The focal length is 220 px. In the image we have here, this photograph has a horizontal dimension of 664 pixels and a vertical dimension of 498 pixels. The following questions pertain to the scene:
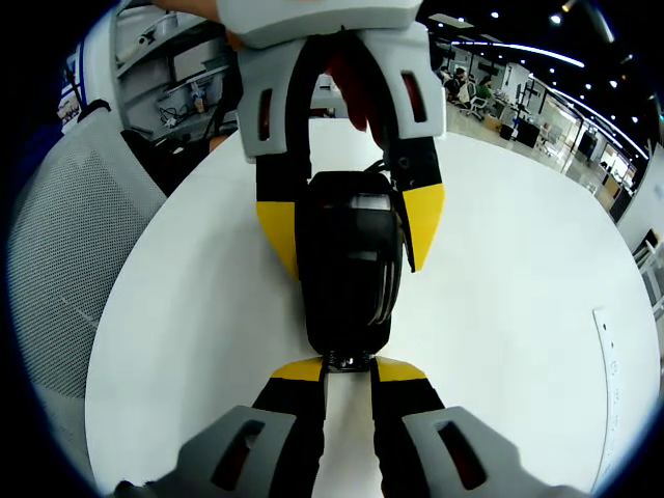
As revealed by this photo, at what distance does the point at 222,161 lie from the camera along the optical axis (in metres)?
0.296

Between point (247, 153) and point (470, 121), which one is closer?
point (247, 153)

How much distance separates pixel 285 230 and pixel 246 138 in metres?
0.052

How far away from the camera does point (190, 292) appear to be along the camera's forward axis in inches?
5.99

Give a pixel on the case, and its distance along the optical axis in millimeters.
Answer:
(347,260), 87 millimeters

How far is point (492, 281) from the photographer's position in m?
0.161

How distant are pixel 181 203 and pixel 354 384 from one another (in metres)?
0.284

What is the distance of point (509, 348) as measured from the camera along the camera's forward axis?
122mm

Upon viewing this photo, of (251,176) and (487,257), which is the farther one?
(251,176)

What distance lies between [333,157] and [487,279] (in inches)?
9.56

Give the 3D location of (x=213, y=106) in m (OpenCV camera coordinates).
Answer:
(-0.731, -0.852, 0.899)

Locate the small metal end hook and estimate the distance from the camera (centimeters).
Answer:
[349,361], 10.9 centimeters

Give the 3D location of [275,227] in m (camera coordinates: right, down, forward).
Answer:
(-0.033, -0.013, 0.108)

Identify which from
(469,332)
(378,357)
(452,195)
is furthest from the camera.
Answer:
(452,195)

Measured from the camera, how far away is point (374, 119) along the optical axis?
0.097 metres

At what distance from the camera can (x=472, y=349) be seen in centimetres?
12.6

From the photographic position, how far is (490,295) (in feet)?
0.500

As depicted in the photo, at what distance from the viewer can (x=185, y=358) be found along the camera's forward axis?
0.117 metres

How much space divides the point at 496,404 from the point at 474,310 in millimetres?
77
